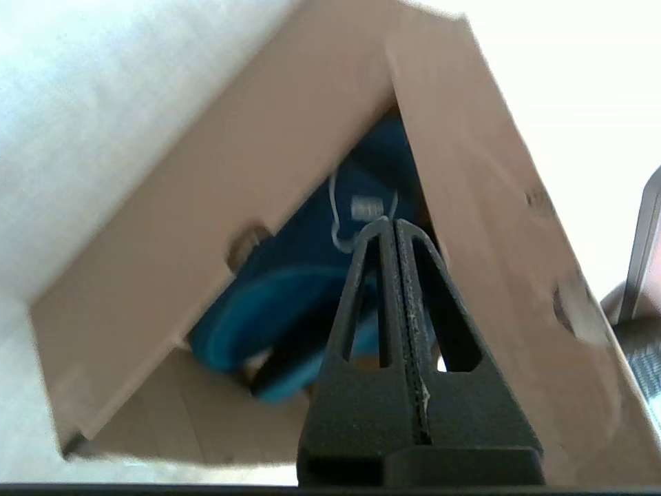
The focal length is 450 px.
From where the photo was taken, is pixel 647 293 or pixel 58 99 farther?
pixel 647 293

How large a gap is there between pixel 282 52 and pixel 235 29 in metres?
0.036

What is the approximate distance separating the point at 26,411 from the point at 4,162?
7.81 inches

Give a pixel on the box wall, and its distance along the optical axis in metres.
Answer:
(188, 206), 0.258 metres

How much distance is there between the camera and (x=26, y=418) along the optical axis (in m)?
0.341

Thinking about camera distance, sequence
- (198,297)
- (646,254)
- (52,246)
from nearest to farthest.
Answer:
(198,297) → (52,246) → (646,254)

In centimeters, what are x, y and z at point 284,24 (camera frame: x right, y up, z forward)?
(-2.7, 13.5, 27.2)

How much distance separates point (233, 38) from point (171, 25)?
3.7 centimetres

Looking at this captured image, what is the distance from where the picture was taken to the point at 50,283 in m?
0.295

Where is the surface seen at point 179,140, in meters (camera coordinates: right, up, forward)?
(-0.094, 0.067, 0.285)

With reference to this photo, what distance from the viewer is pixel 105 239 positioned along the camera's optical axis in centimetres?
28.5

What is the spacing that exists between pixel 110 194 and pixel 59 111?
57 millimetres

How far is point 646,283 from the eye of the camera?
871 millimetres

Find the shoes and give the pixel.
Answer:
[297, 275]

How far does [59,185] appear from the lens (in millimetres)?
265

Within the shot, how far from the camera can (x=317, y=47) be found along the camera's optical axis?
24.8cm

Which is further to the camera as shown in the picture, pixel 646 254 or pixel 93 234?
pixel 646 254

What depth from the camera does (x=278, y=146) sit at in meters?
0.239

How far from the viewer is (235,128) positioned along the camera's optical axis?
26.2cm
